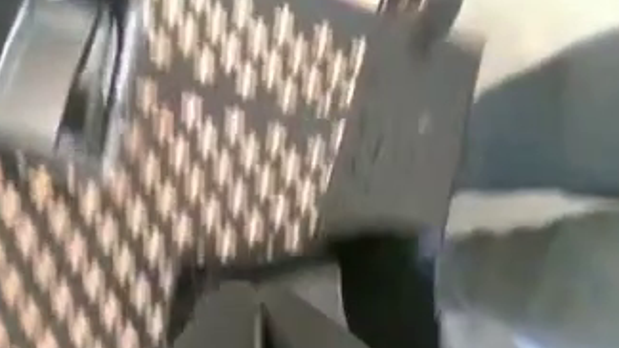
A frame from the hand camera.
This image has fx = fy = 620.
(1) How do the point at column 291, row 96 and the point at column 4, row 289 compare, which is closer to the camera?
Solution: The point at column 4, row 289.
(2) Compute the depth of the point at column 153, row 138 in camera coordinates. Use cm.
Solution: 20.5 cm.
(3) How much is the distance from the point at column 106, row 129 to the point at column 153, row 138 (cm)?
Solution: 1.8 cm.
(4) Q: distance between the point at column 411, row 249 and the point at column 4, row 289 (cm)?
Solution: 14.4 cm.
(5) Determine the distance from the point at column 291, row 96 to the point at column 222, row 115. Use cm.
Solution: 2.7 cm.
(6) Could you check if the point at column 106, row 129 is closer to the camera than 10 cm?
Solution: No.
